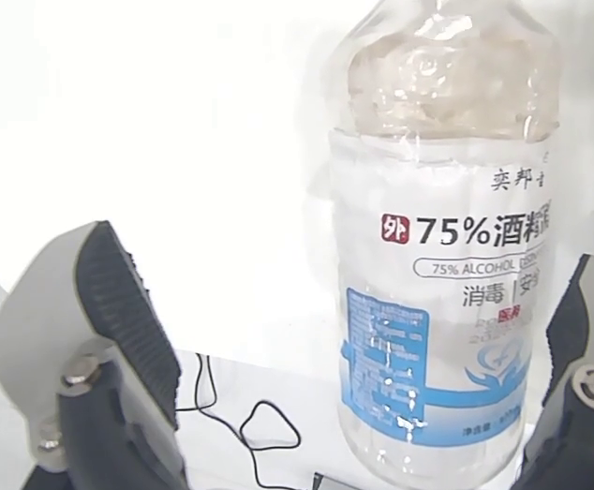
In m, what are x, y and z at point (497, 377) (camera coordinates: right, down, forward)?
(0.052, 0.035, 0.112)

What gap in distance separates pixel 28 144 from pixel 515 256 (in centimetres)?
24.5

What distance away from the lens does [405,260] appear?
0.105 meters

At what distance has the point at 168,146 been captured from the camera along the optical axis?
20.6 cm

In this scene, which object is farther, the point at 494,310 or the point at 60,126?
the point at 60,126

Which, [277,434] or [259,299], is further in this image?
[277,434]

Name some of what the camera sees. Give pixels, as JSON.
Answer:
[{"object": "clear bottle", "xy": [445, 187]}]

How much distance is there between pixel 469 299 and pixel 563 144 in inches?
2.90

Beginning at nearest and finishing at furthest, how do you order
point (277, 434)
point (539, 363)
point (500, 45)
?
1. point (500, 45)
2. point (539, 363)
3. point (277, 434)

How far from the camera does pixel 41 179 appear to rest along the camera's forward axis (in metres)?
0.250

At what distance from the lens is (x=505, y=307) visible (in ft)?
0.347

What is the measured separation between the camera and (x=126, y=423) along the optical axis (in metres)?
0.081

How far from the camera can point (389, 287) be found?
10.9cm

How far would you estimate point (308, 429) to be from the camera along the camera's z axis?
1119 mm

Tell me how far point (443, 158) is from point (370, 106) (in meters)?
0.021

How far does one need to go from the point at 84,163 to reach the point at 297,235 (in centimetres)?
11.7

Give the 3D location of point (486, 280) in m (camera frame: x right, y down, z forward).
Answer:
(0.045, 0.009, 0.102)

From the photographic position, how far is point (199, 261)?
8.97 inches
